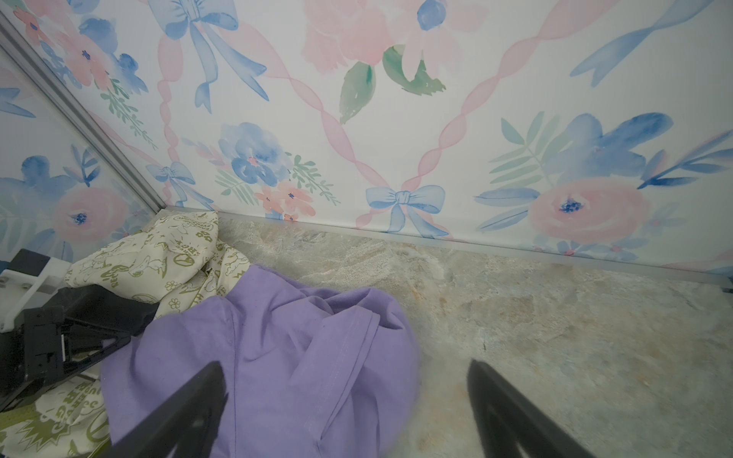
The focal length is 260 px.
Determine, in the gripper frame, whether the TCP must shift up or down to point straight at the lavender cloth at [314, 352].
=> down
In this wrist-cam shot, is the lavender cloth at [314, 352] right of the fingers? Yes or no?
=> no
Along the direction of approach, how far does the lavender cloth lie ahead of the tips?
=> approximately 0.158 metres
